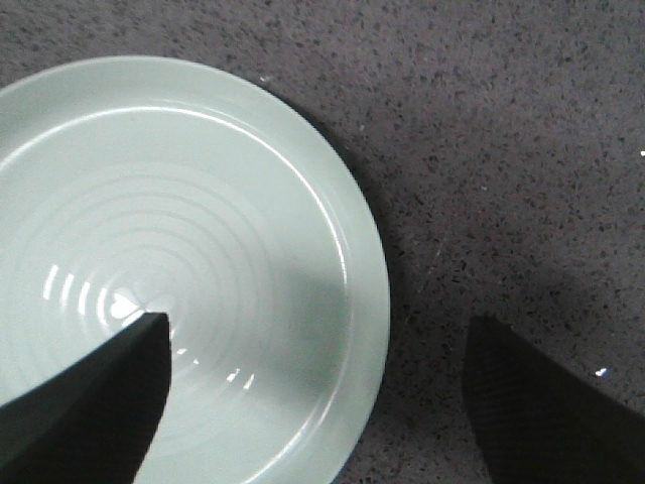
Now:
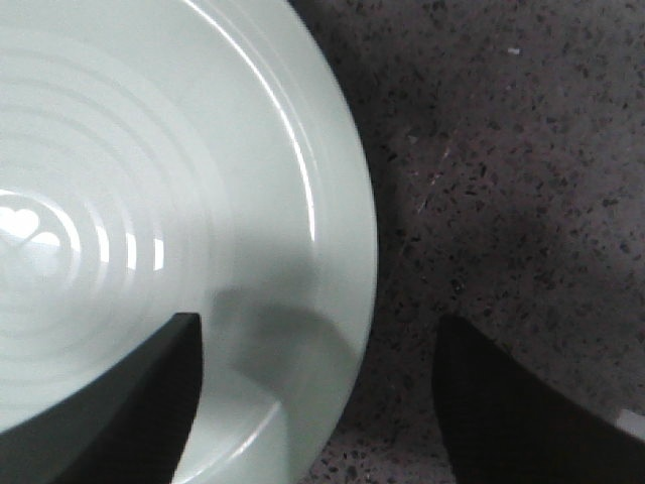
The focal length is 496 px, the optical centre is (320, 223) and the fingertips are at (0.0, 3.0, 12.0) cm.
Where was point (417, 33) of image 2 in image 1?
[419, 175]
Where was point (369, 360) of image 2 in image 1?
[381, 402]
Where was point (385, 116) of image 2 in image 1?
[396, 226]
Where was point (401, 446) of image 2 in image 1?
[404, 475]
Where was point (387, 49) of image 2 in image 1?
[399, 184]
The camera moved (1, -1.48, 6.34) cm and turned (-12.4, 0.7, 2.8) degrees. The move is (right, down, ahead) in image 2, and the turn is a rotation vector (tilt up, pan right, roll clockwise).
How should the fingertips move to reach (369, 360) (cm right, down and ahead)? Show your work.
Same point in image 1: (381, 402)
Lens distortion: small
Without the rotation = (381, 402) rotated by (12.4, -0.7, -2.8) degrees = (378, 285)
Parallax in y = 285 - 360 = -75 px
Pixels from centre = 285 - 223 = 62 px
Depth = (focal length * move down - pixels from centre * move ahead) / parallax = (496 * (-1.48) - 62 * 6.34) / (-75) = (-734.08 - 393.08) / (-75) = -1127.16 / (-75) = 15.0 cm
Right of the camera = (x - centre x) * depth / focal length = (369 - 320) * 15.0 / 496 = 1.5 cm
Down from the camera = (y - centre y) * depth / focal length = (360 - 223) * 15.0 / 496 = 4.1 cm
From the fingertips = (right, down, depth) - fingertips = (1.5, 4.1, 15.0) - (0.0, 3.0, 12.0) = (1.5, 1.1, 3.0) cm
If I closed now, would that point be between the fingertips? no
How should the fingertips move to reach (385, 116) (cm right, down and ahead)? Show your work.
Same point in image 1: (396, 226)
Lens distortion: small
Without the rotation = (396, 226) rotated by (12.4, -0.7, -2.8) degrees = (389, 114)
Parallax in x = 389 - 385 = 4 px, too small to triangulate
Depth by eye: about 14.1 cm
Right of the camera = (x - centre x) * depth / focal length = (385 - 320) * 14.1 / 496 = 1.8 cm
Down from the camera = (y - centre y) * depth / focal length = (116 - 223) * 14.1 / 496 = -3.0 cm
From the fingertips = (right, down, depth) - fingertips = (1.8, -3.0, 14.1) - (0.0, 3.0, 12.0) = (1.8, -6.0, 2.1) cm
If I closed now, would that point be between the fingertips? no
